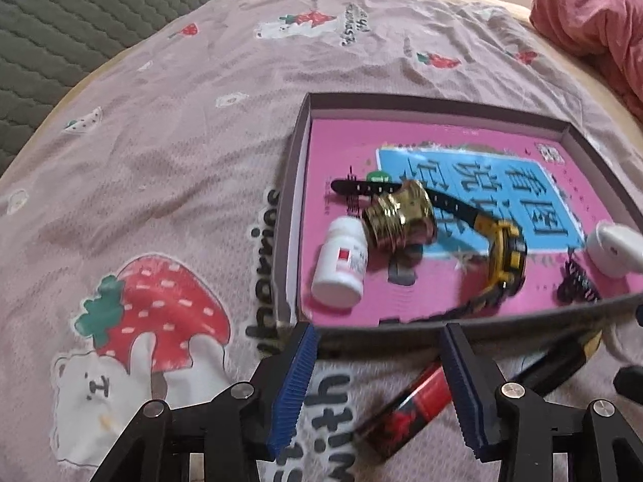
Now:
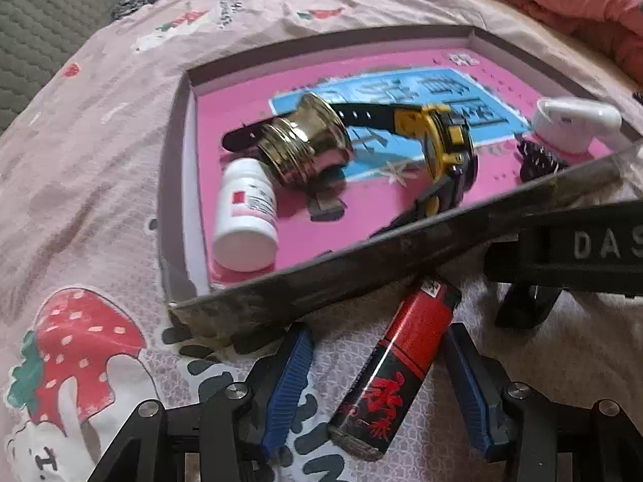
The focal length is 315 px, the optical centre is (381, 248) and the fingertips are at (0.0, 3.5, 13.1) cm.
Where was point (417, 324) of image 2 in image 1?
[437, 383]
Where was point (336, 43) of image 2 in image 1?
[447, 109]
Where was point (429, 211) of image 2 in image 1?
[476, 307]
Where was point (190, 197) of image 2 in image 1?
[295, 223]
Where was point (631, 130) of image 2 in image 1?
out of view
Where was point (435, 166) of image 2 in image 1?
[492, 274]
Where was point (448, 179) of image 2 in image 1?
[497, 290]
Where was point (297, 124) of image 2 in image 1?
[400, 206]
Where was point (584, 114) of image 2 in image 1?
[629, 251]
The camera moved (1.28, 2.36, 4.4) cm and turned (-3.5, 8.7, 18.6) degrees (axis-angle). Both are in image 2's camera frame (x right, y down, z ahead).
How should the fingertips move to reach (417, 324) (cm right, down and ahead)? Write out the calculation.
Match in image 1: (437, 383)
Lens distortion: too large to triangulate
Depth ≈ 12.1 cm
Right of the camera = (x − centre x) × depth / focal length = (417 − 381) × 12.1 / 315 = 1.4 cm
Down from the camera = (y − centre y) × depth / focal length = (324 − 248) × 12.1 / 315 = 2.9 cm
Offset = (right, down, depth) − fingertips = (1.4, 2.9, 12.1) − (0.0, 3.5, 13.1) = (1.4, -0.6, -1.0) cm
Between the fingers? yes
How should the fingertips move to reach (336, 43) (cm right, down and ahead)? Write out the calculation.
Match in image 1: (447, 109)
Lens distortion: too large to triangulate
Depth ≈ 24.5 cm
Right of the camera ≈ -4.1 cm
Down from the camera ≈ -19.1 cm
Offset = (right, down, depth) − fingertips = (-4.1, -19.1, 24.5) − (0.0, 3.5, 13.1) = (-4.1, -22.6, 11.4) cm
Between the fingers? no
